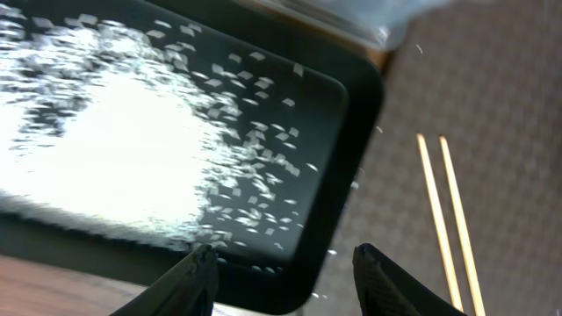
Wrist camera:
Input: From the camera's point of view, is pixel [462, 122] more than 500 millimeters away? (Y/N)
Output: N.
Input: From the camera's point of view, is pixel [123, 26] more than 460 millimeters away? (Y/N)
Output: N.
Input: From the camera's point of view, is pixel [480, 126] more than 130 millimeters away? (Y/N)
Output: Y.
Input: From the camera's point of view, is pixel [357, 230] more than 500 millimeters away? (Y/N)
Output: N.
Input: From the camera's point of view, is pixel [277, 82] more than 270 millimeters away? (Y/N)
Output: N.
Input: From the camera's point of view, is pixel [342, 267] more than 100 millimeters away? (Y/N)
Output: Y.
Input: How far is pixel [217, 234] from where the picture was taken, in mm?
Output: Looks like 222 millimeters.
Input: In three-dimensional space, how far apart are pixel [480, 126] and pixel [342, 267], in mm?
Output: My estimate is 174 millimeters.
